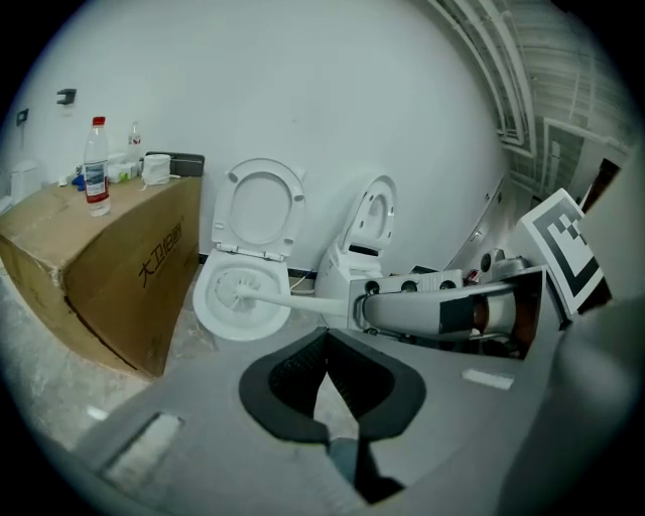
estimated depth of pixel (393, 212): 39in
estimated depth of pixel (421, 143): 34in
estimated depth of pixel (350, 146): 31in
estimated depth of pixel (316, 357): 4in
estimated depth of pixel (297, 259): 46in
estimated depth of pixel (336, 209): 40in
